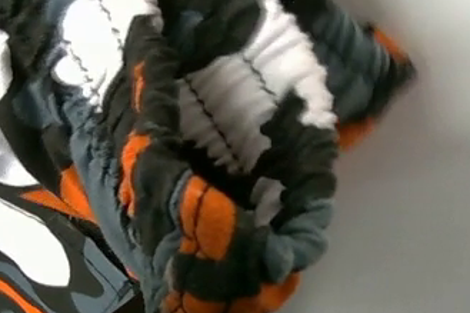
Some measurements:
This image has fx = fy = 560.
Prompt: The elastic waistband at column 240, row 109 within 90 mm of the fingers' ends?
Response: Yes

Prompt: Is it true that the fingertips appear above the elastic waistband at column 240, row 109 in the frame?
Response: No

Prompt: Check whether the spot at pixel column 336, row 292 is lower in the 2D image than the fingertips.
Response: Yes

